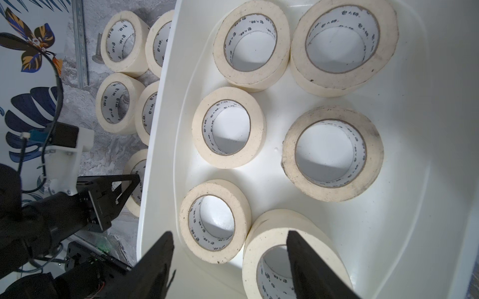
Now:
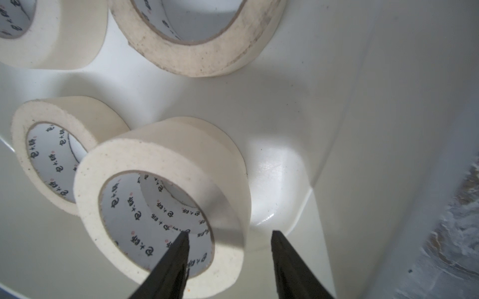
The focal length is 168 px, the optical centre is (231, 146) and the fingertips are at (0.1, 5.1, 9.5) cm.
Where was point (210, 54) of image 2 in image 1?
[331, 193]
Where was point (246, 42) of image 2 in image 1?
[352, 194]
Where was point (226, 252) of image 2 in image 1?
out of view
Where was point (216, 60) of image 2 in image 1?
[334, 197]
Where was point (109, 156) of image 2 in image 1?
[282, 234]
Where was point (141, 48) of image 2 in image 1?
[293, 180]
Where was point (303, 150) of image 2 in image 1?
[374, 255]
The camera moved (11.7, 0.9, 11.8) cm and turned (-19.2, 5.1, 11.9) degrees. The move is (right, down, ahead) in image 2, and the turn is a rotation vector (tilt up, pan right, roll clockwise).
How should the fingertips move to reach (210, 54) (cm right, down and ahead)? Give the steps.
Match in image 1: (331, 193)
Lens distortion: small
Corrected for the turn = (331, 193) rotated by (19.2, -5.1, -11.9) degrees = (312, 116)
Parallax in x = 312 − 210 = 102 px
Pixels from centre = 312 − 231 = 81 px
Depth = (focal length × move right − pixels from centre × move ahead) ÷ parallax = (168 × 11.7 − 81 × 11.8) ÷ 102 = (1965.6 − 955.8) ÷ 102 = 1009.8 ÷ 102 = 9.9 cm
Right of the camera ≈ -1.3 cm
Down from the camera ≈ -5.0 cm
Offset = (right, down, depth) − fingertips = (-1.3, -5.0, 9.9) − (0.1, 5.1, 9.5) = (-1.4, -10.1, 0.4) cm
If I closed now, would that point be between the fingertips? no
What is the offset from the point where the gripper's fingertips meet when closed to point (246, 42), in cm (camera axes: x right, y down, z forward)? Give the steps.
Match in image 1: (352, 194)
Lens distortion: small
Corrected for the turn = (352, 194) rotated by (19.2, -5.1, -11.9) degrees = (330, 113)
Parallax in x = 330 − 246 = 84 px
Pixels from centre = 330 − 231 = 99 px
Depth = (focal length × move right − pixels from centre × move ahead) ÷ parallax = (168 × 11.7 − 99 × 11.8) ÷ 84 = (1965.6 − 1168.2) ÷ 84 = 797.4 ÷ 84 = 9.5 cm
Right of the camera ≈ 0.9 cm
Down from the camera ≈ -5.5 cm
Offset = (right, down, depth) − fingertips = (0.9, -5.5, 9.5) − (0.1, 5.1, 9.5) = (0.8, -10.6, 0.0) cm
If I closed now, would that point be between the fingertips? no
